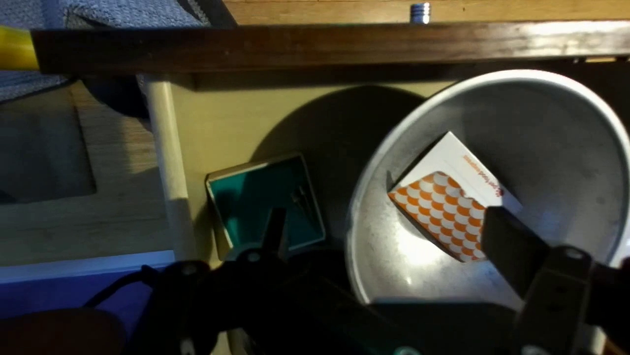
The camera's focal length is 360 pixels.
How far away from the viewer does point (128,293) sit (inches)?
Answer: Roughly 34.7 inches from the viewpoint.
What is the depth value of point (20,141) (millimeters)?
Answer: Its depth is about 1119 millimeters.
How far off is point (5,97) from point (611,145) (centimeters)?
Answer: Close to 132.8 centimeters.
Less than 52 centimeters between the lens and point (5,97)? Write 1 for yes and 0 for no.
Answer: 0
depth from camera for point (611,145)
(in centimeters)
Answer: Roughly 22.9 centimeters.
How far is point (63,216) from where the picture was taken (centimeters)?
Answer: Close to 119.6 centimeters.
